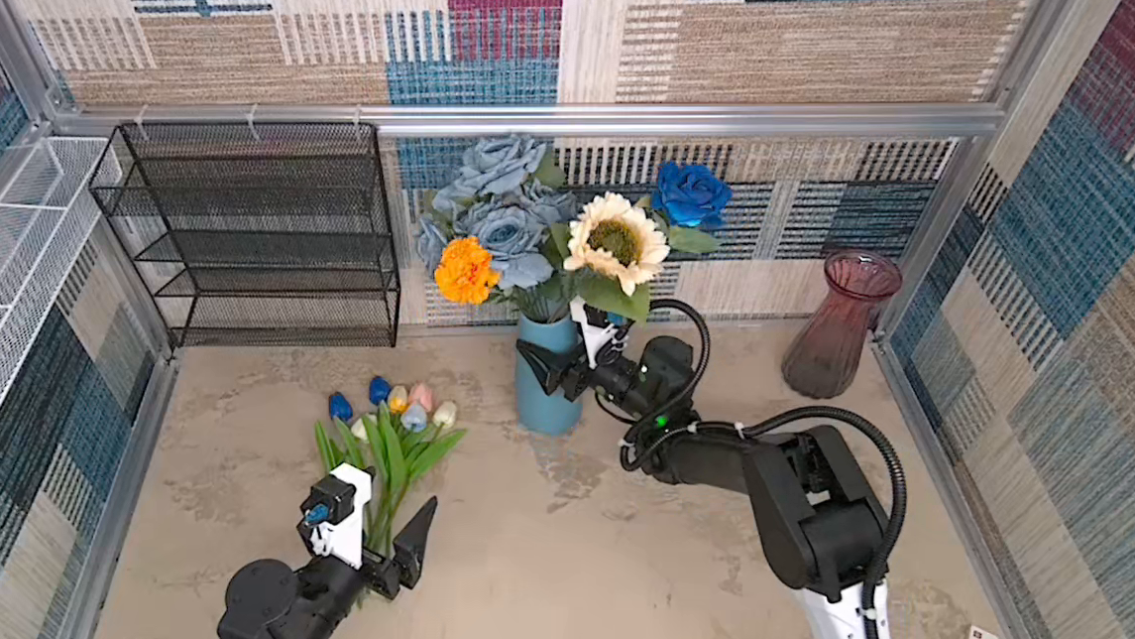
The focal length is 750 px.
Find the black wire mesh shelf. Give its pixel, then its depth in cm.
(244, 232), 112.2 cm
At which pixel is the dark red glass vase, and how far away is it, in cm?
(825, 359), 108.1 cm
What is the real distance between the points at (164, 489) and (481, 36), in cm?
73.1
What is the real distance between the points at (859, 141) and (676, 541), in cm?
60.9
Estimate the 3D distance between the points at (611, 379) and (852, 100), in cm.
49.7
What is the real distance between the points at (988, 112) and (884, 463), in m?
0.651
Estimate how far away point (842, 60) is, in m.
0.946
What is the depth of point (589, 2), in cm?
87.6
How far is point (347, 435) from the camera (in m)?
1.064
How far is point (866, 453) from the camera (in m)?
1.087
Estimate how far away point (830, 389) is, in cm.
112.9
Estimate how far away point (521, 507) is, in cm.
103.7
